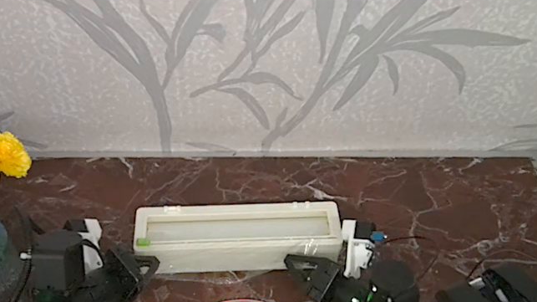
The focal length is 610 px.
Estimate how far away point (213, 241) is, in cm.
101.4
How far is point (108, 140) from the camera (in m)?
1.247
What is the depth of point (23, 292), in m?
0.750
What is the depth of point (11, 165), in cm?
84.3
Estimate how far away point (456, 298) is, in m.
0.639
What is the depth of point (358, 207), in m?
1.154
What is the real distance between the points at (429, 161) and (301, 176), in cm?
26.1
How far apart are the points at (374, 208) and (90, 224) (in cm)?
53.6
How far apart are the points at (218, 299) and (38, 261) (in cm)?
36.1
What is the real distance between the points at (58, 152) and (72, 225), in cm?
42.3
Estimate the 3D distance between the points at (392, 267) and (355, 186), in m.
0.366
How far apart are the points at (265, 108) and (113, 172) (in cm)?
32.2
